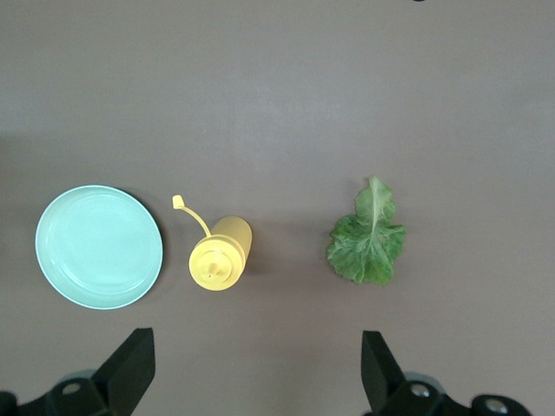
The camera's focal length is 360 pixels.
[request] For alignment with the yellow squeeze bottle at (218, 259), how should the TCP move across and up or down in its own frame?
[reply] Left by 6.0 centimetres; down by 2.1 centimetres
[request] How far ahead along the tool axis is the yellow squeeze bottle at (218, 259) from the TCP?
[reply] 23.0 centimetres
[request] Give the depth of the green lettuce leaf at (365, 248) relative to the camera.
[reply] 55.1 centimetres
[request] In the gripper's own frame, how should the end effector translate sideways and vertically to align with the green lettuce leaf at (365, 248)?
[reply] Right by 14.0 centimetres; down by 4.3 centimetres
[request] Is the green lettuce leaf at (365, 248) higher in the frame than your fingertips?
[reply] Yes
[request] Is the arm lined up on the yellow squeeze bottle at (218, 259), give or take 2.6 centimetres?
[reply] No
